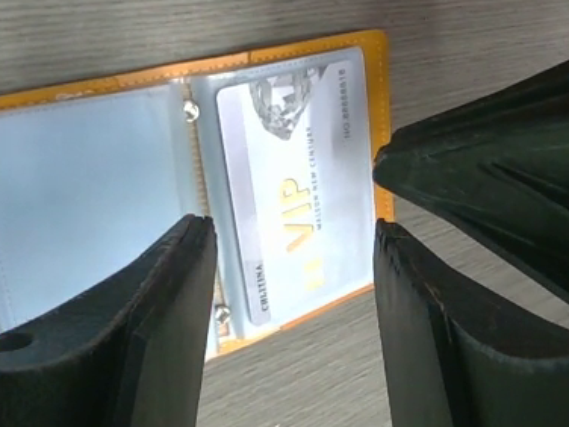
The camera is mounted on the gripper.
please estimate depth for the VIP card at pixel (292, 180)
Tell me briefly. Looks like 0.206 meters.
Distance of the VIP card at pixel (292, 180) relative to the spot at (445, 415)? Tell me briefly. 0.136 meters or so.
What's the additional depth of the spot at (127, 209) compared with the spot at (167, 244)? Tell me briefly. Estimated 0.057 meters.
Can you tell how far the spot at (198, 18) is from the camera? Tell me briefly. Around 0.182 meters.
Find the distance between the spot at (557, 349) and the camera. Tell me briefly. Roughly 0.067 meters.
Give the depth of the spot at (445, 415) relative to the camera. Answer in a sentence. It's roughly 0.077 meters from the lens.
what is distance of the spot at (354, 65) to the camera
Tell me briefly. Estimated at 0.214 meters.
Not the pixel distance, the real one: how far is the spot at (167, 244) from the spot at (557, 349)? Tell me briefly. About 0.078 meters.
